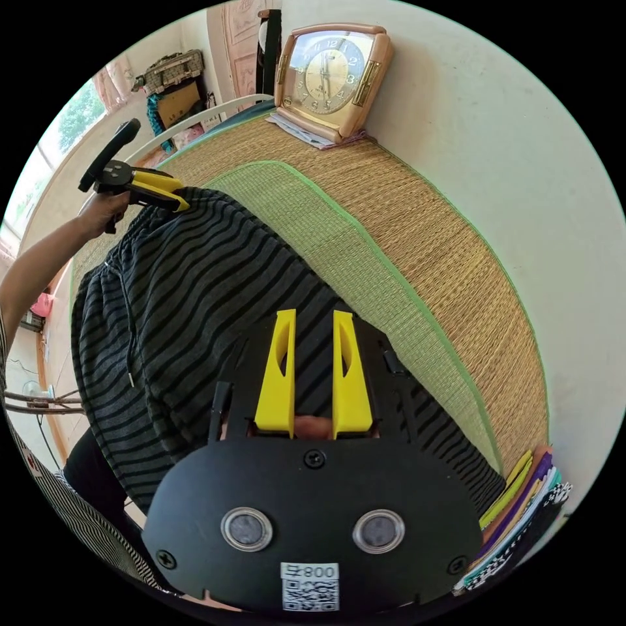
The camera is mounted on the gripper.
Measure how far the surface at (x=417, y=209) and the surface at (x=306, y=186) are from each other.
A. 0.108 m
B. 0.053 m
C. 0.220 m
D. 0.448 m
C
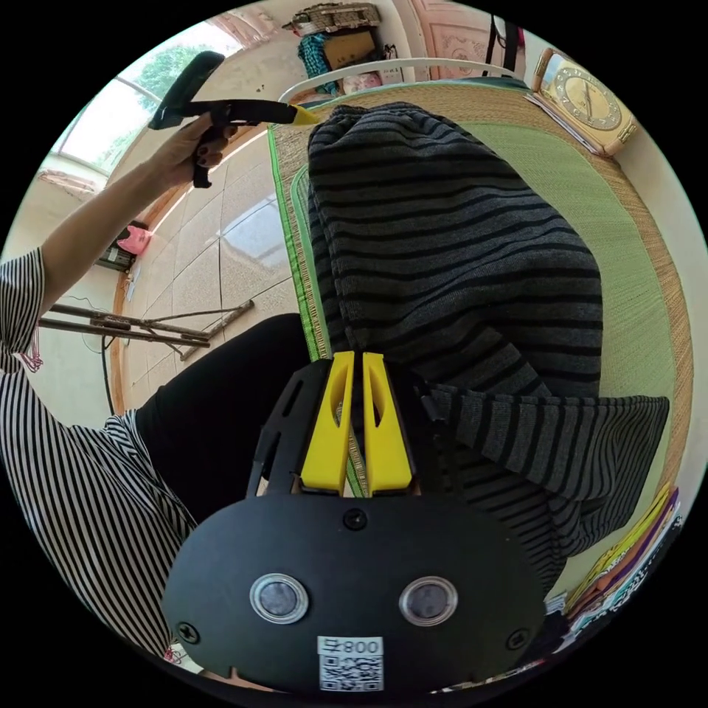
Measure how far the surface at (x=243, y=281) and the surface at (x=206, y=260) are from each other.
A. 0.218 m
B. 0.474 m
B
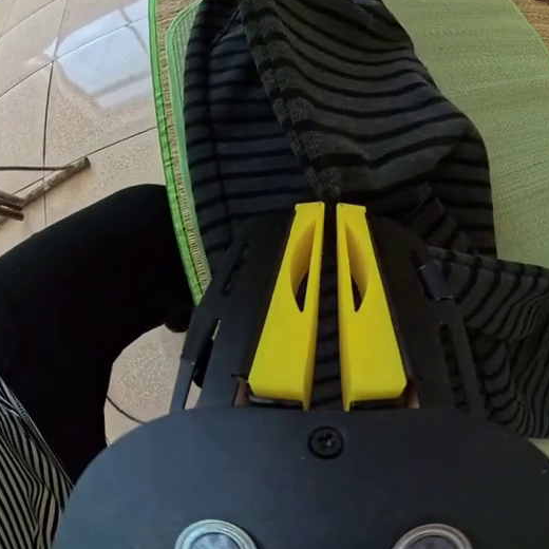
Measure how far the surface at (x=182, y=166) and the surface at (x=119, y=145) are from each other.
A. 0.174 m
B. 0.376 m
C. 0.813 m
C
